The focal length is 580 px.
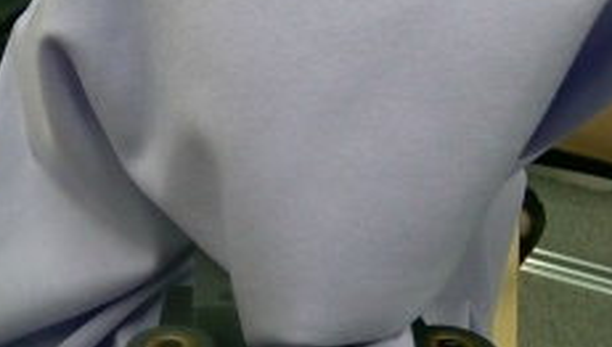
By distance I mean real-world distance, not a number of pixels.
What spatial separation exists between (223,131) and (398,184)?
23 millimetres

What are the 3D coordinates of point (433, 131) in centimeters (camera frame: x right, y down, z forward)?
(1.4, -0.5, 7.1)

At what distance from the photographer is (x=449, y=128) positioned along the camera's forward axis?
0.233 ft

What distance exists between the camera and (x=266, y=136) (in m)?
0.072

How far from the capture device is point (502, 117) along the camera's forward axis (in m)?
0.071

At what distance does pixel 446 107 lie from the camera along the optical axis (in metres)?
0.071

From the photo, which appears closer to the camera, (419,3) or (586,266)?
(419,3)

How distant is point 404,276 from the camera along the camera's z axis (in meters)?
0.071

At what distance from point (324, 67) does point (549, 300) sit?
1.618 m

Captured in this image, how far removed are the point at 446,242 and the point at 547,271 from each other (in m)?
1.677

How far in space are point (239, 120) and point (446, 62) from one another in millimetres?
25

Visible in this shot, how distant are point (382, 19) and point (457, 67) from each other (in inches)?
0.40

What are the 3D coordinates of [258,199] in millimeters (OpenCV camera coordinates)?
(-6, 3, 72)

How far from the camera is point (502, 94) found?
7.1cm

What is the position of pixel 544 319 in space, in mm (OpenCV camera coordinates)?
(578, 362, 1482)

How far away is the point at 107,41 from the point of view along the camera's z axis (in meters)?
0.084

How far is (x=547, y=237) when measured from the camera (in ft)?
5.663

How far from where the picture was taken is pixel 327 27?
7.2 centimetres

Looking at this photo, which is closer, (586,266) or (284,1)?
(284,1)
